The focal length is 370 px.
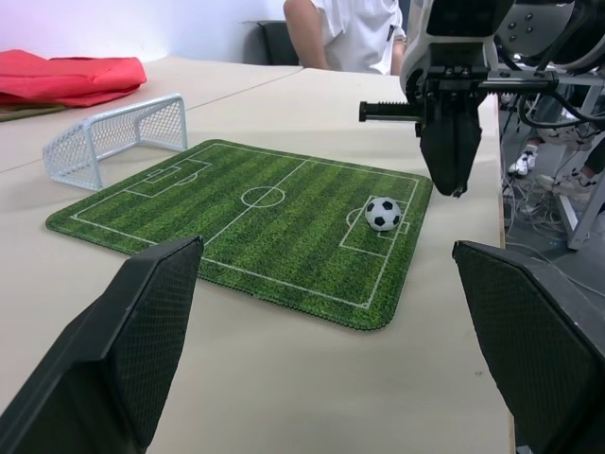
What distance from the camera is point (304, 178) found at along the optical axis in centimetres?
31.2

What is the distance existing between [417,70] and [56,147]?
0.272 meters

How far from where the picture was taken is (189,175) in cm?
31.5

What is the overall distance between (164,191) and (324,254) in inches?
5.68

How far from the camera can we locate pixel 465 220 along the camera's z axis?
260 millimetres

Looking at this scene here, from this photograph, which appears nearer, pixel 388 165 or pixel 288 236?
pixel 288 236

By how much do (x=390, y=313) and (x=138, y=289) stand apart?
0.136 metres

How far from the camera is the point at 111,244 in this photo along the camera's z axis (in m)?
0.224

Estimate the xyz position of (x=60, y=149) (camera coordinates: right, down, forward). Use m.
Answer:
(-0.191, -0.062, 0.291)

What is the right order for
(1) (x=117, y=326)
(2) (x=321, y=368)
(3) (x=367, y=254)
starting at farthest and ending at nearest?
(3) (x=367, y=254)
(2) (x=321, y=368)
(1) (x=117, y=326)

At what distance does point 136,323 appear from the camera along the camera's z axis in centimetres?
6.3

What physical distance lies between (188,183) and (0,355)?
0.172 m

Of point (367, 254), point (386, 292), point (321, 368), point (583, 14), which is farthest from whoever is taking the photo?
point (583, 14)

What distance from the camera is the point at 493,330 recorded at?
82 millimetres

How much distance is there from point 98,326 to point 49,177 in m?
0.312

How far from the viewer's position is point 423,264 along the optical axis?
0.704 ft

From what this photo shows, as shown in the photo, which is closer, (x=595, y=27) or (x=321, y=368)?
(x=321, y=368)

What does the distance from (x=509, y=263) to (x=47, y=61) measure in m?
0.729

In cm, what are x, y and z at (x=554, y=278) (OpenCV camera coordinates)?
(4.9, 1.0, 7.1)

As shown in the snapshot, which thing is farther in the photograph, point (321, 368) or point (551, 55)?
point (551, 55)

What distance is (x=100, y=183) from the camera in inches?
11.22

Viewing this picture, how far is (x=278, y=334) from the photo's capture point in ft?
0.555

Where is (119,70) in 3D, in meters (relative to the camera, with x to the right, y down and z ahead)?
(-0.277, -0.240, 0.559)
